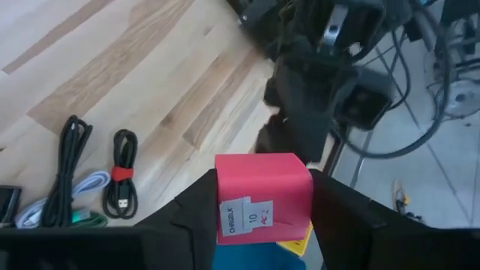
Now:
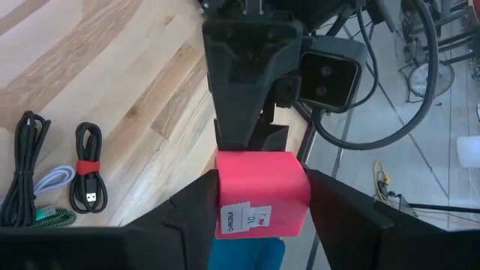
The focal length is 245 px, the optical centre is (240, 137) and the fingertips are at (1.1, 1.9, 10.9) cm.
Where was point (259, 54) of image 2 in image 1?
[323, 84]
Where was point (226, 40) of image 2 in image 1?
[301, 72]
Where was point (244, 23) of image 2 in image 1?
[320, 62]
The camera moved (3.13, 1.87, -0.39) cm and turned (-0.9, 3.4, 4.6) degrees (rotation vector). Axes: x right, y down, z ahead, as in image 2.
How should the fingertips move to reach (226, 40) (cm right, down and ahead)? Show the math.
In image 1: (301, 72)
Lens distortion: small
With the camera's turn undone = (301, 72) rotated by (0.9, -3.4, -4.6) degrees = (281, 65)
Disparity in x = 281 - 226 = 55 px
Pixels from centre = 281 - 240 = 41 px
Depth = (focal length * move right - pixels from centre * move ahead) / disparity = (245 * 3.13 - 41 * (-0.39)) / 55 = (766.85 - (-15.99)) / 55 = 782.84 / 55 = 14.2 cm
Right of the camera = (x - centre x) * depth / focal length = (226 - 240) * 14.2 / 245 = -0.8 cm
Down from the camera = (y - centre y) * depth / focal length = (40 - 137) * 14.2 / 245 = -5.6 cm
Offset = (right, down, depth) - fingertips = (-0.8, -5.6, 14.2) - (1.1, 1.9, 10.9) = (-1.9, -7.5, 3.3) cm
Between the fingers? no
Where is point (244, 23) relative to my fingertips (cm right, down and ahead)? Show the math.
In image 1: (320, 62)
Lens distortion: small
With the camera's turn undone = (320, 62) rotated by (0.9, -3.4, -4.6) degrees = (298, 54)
Disparity in x = 298 - 244 = 54 px
Pixels from centre = 298 - 240 = 58 px
Depth = (focal length * move right - pixels from centre * move ahead) / disparity = (245 * 3.13 - 58 * (-0.39)) / 54 = (766.85 - (-22.62)) / 54 = 789.47 / 54 = 14.6 cm
Right of the camera = (x - centre x) * depth / focal length = (244 - 240) * 14.6 / 245 = 0.2 cm
Down from the camera = (y - centre y) * depth / focal length = (23 - 137) * 14.6 / 245 = -6.8 cm
Offset = (right, down, depth) - fingertips = (0.2, -6.8, 14.6) - (1.1, 1.9, 10.9) = (-0.9, -8.7, 3.7) cm
Between the fingers? no
